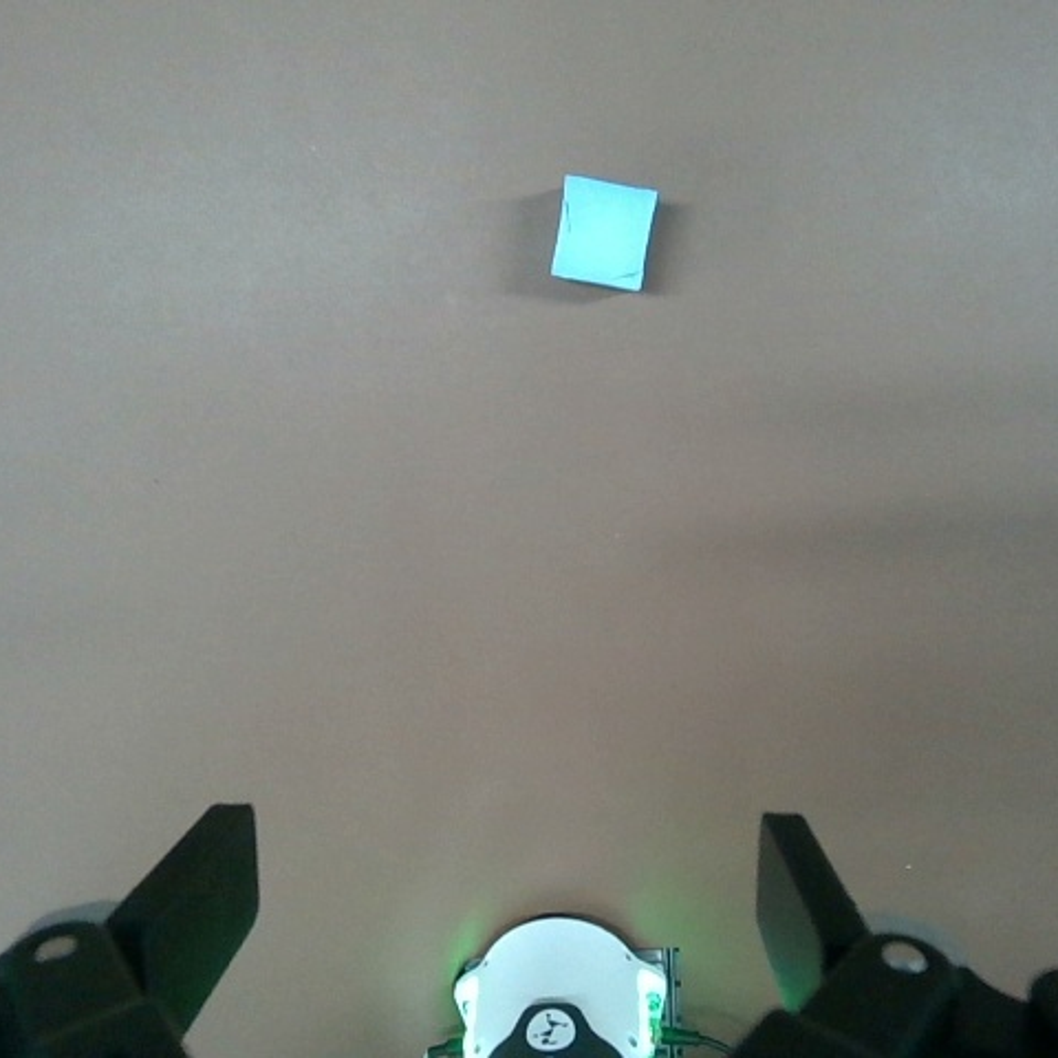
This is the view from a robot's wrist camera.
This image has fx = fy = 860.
Query: How wide is the light blue block located at (607, 219) from the gripper's point of view? No need to be exact.
Result: 6 cm.
Query: please estimate depth for the light blue block located at (607, 219)
No need to be exact.
Result: 54 cm.
